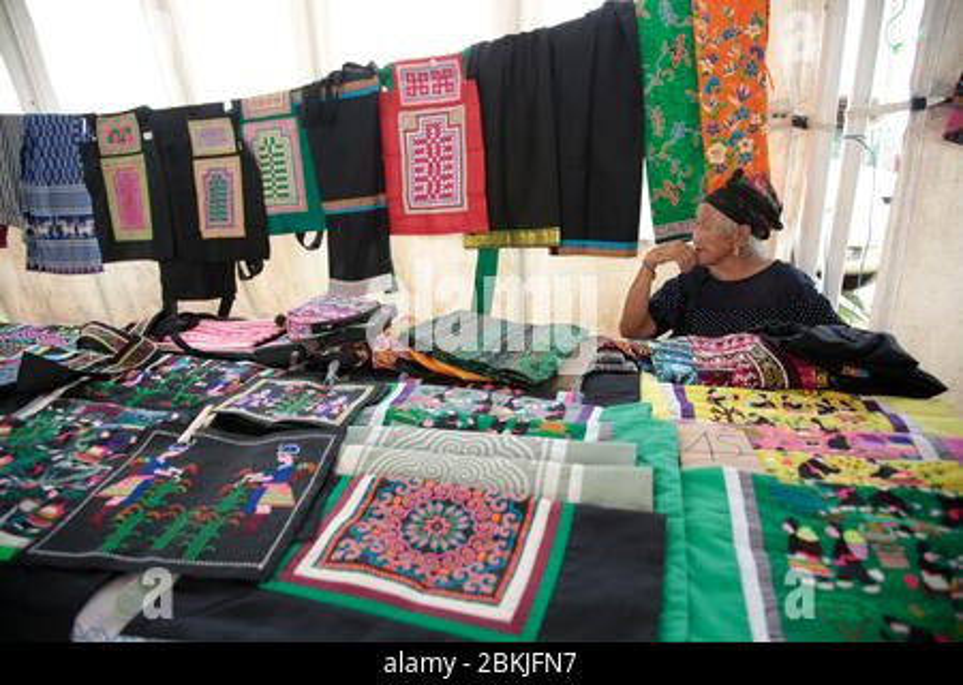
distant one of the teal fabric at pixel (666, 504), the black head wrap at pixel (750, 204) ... black head wrap
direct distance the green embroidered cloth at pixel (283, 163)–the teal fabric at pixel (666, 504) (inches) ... 64.8
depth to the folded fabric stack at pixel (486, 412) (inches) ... 49.6
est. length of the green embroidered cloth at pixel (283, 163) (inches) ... 18.0
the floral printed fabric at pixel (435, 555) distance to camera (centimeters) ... 91.3
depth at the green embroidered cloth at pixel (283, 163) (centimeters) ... 207.1
